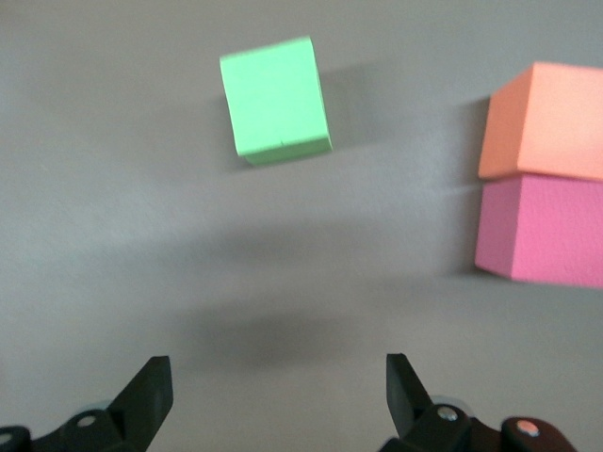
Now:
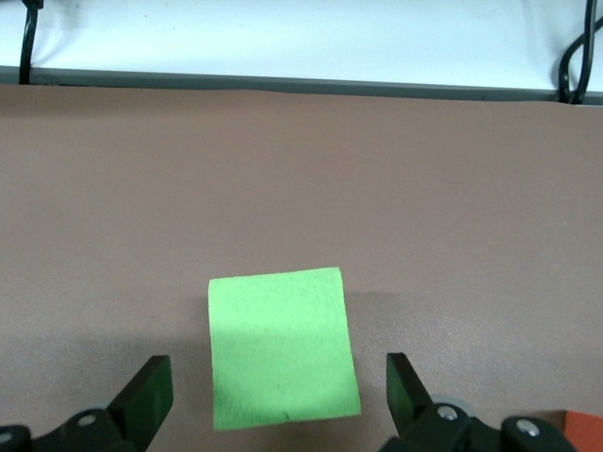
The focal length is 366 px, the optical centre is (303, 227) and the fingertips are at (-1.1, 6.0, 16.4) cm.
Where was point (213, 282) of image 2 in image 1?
[223, 62]
